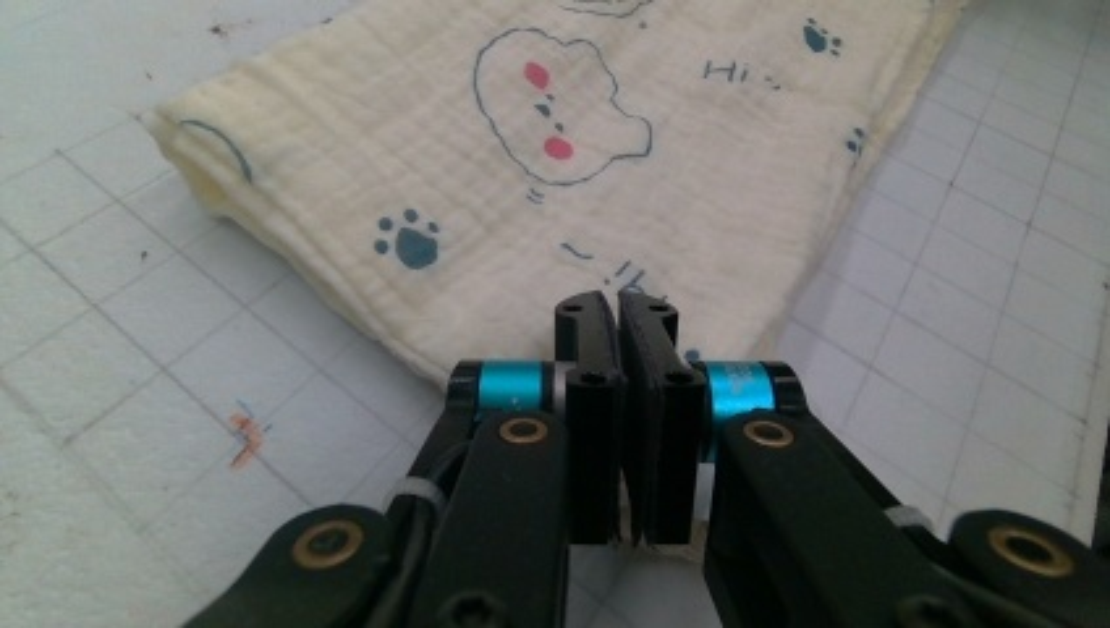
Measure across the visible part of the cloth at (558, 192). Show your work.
Physical size ≈ 17.5 cm
Endpoints: (195, 192), (854, 192)
Apparent size = 854 − 195 = 659 px
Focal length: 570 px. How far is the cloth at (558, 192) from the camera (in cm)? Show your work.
Depth = focal length × physical size ÷ apparent size = 570 × 17.5 ÷ 659 = 15.1 cm
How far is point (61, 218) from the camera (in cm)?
13.2
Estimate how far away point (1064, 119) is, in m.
0.199
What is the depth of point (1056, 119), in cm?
19.9
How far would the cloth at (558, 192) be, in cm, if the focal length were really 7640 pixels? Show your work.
Depth = focal length × physical size ÷ apparent size = 7640 × 17.5 ÷ 659 = 202.9 cm
